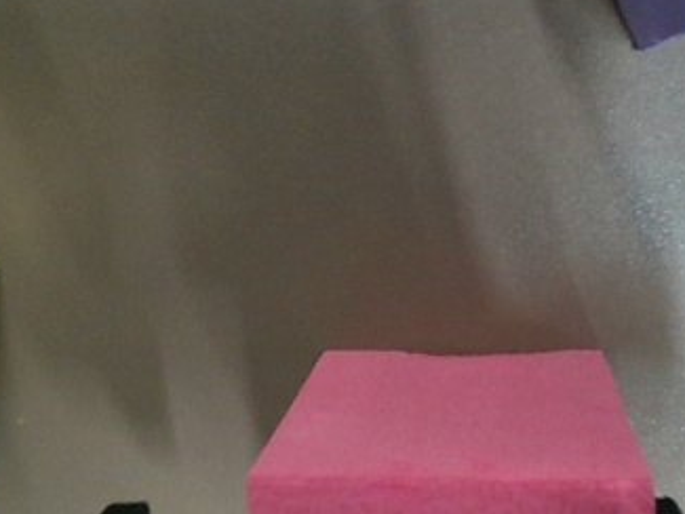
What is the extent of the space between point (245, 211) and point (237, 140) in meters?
0.015

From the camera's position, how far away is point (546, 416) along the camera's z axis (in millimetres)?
138

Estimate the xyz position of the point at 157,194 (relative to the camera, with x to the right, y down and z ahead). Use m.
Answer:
(-0.038, -0.013, 0.177)

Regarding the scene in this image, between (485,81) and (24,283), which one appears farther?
(24,283)

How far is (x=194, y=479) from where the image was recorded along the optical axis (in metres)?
0.189

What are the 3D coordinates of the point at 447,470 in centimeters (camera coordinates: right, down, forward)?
(1.6, 3.2, 12.1)

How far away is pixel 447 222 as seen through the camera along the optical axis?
16.6 centimetres

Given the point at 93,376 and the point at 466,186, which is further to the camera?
the point at 93,376

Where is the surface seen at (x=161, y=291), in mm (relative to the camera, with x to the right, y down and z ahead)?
(-38, 7, 181)

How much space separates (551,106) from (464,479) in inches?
3.02

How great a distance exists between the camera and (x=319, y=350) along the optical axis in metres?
0.177

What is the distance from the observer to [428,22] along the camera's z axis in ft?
0.520

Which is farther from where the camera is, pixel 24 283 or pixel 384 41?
pixel 24 283

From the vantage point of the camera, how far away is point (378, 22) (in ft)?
0.527

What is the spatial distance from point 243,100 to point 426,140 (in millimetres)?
38

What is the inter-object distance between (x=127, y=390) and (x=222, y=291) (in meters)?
0.032

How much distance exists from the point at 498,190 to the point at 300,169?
0.134 feet

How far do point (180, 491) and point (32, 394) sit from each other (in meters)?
0.039

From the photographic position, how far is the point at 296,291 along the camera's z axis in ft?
0.576

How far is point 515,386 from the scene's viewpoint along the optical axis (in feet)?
0.497

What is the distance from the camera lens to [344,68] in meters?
0.164
